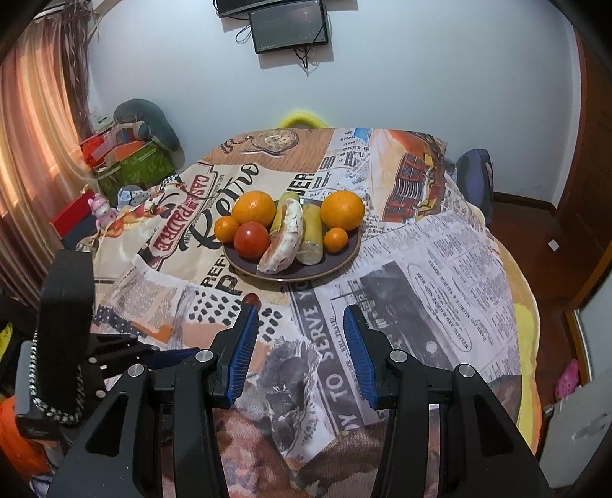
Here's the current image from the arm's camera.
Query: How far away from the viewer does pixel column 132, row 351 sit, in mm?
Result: Depth: 146 mm.
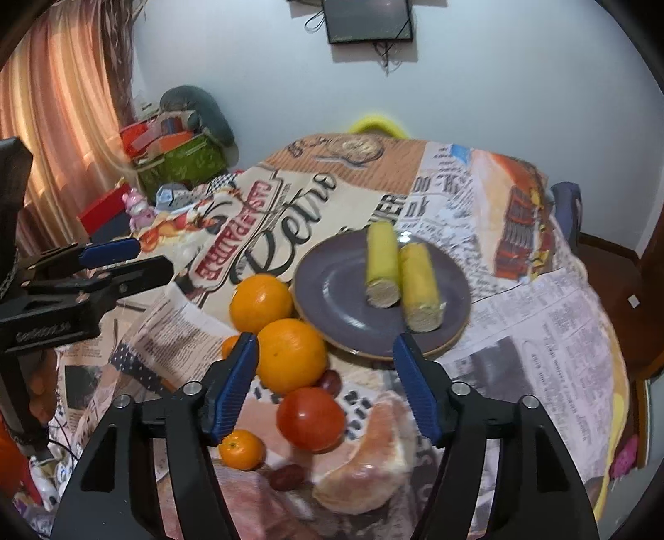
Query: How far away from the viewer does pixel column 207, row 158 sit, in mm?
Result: Depth: 1364 mm.
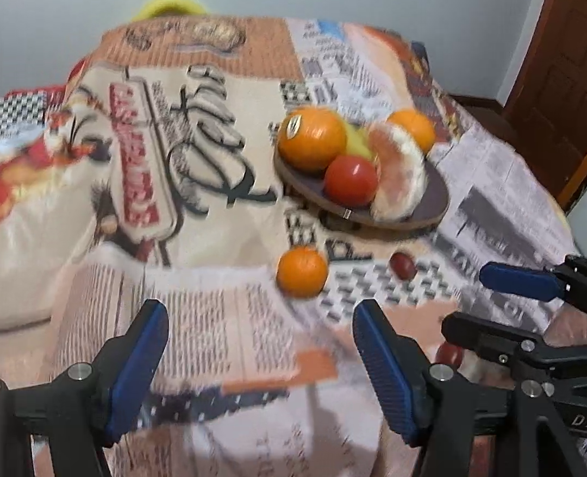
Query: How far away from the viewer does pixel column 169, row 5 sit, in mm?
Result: Depth: 965 mm.
